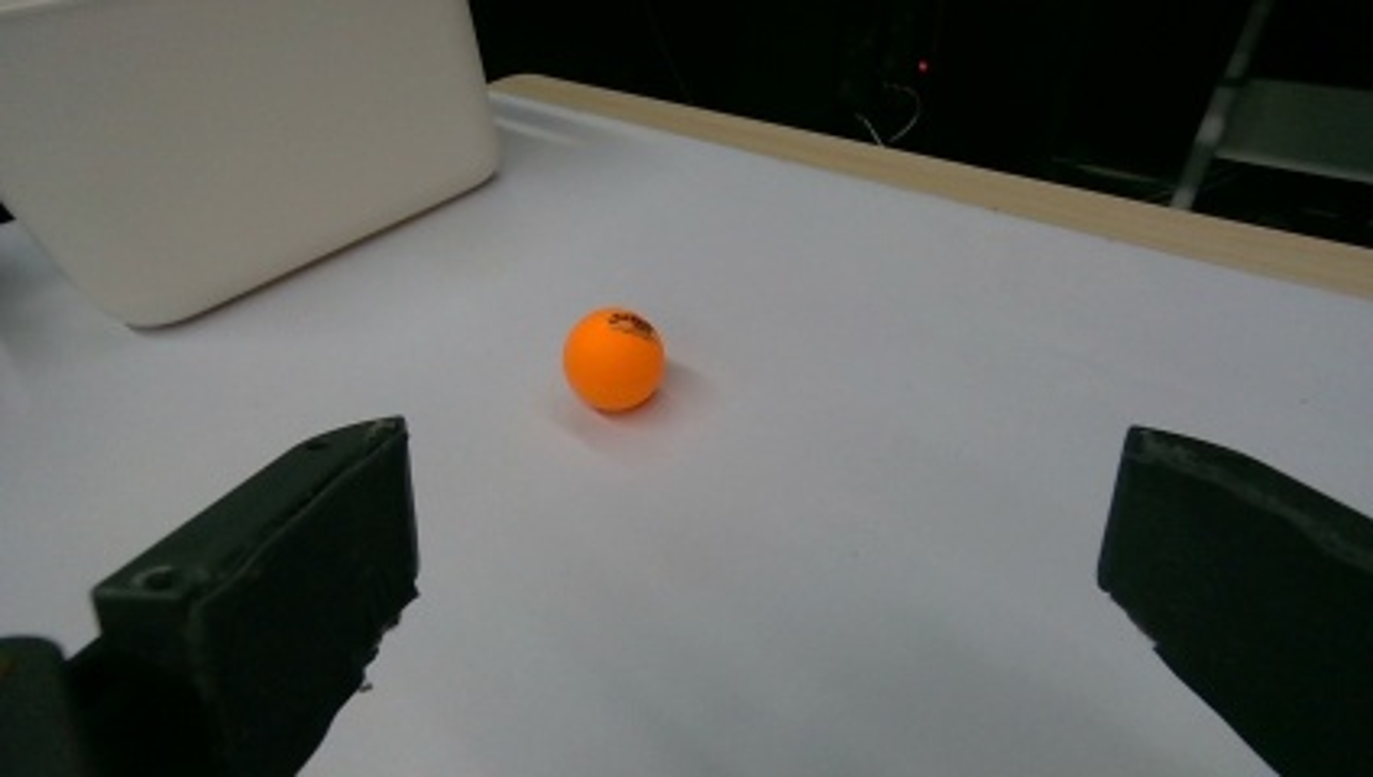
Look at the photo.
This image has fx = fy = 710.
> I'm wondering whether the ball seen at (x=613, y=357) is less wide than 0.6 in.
nope
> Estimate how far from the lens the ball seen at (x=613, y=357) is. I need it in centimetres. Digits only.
26.1
